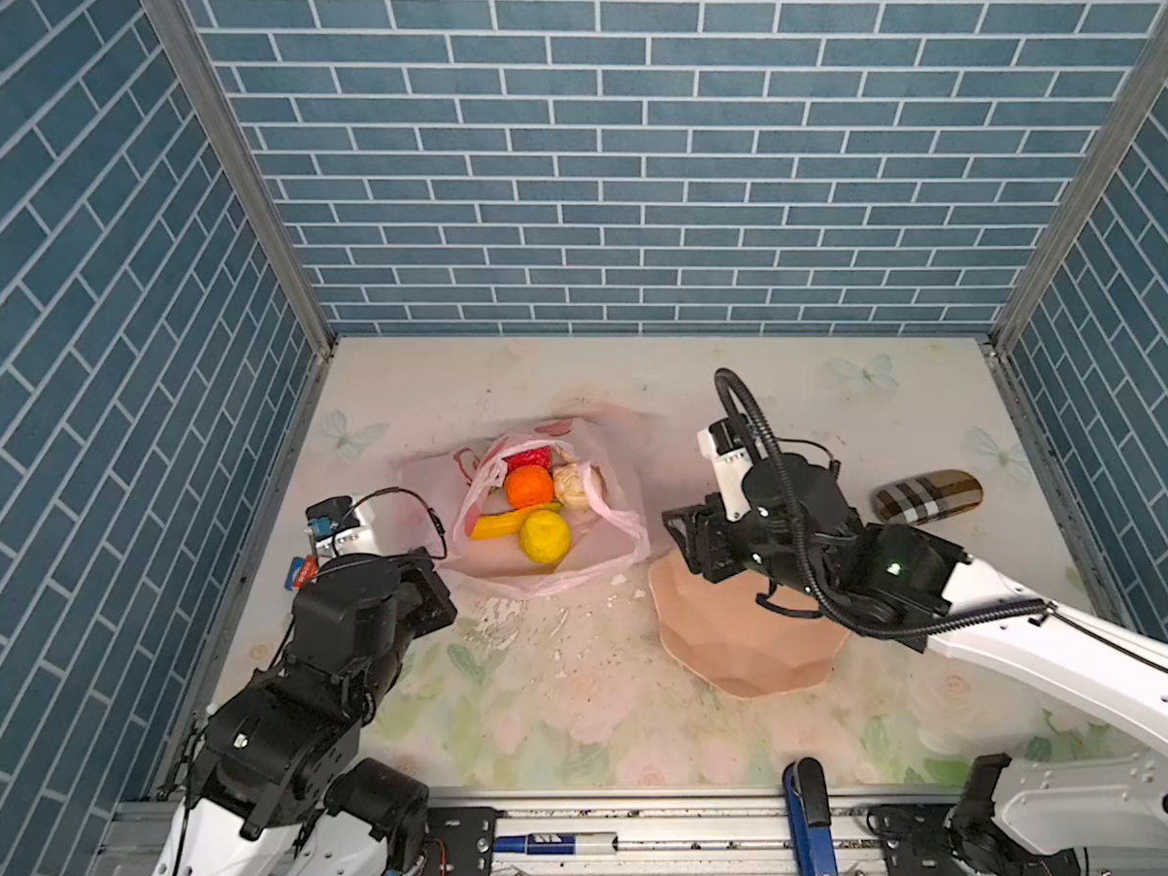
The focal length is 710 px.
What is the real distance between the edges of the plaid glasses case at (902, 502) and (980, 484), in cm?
12.9
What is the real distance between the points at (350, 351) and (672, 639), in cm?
74.9
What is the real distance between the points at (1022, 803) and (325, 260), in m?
1.14
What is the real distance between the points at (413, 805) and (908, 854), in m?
0.51
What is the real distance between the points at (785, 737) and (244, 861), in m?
0.58
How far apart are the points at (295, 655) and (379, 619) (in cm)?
6.0
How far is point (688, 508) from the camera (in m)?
0.67
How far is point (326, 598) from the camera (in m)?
0.49
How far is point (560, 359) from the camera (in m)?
1.21
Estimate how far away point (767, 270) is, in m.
1.17
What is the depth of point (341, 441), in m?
1.10
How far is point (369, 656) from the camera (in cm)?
51.8
